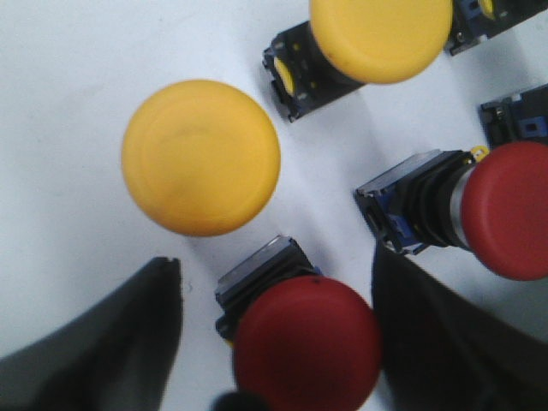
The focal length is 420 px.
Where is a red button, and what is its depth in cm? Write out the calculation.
Position in the image: (505, 197)
Edge pixels: (504, 145), (504, 276)
Span in pixels = 276 - 145 = 131 px
Physical span: about 3.6 cm
Depth = focal length * physical span / span in pixels = 420 * 3.6 / 131 = 11.5 cm
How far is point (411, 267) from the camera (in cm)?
10.6
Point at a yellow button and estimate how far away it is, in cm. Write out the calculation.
Position in the image: (200, 151)
Edge pixels: (122, 157), (279, 157)
Span in pixels = 279 - 122 = 157 px
Physical span: about 3.7 cm
Depth = focal length * physical span / span in pixels = 420 * 3.7 / 157 = 9.9 cm
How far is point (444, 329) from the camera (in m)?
0.082
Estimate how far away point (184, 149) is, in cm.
9.8
